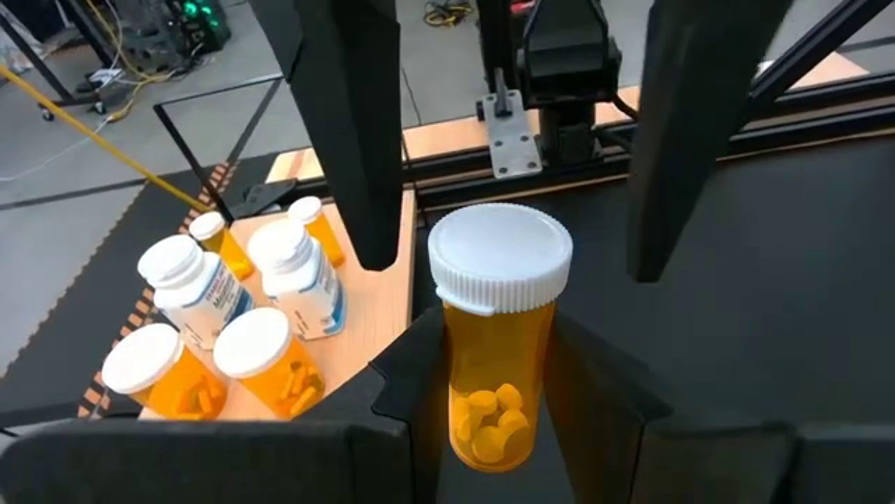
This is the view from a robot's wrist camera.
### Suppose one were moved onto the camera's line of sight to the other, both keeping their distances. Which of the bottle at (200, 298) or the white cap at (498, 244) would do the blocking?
the white cap

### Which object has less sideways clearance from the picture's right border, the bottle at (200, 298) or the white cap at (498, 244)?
the white cap

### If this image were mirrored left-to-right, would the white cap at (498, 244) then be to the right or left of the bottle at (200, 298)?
left

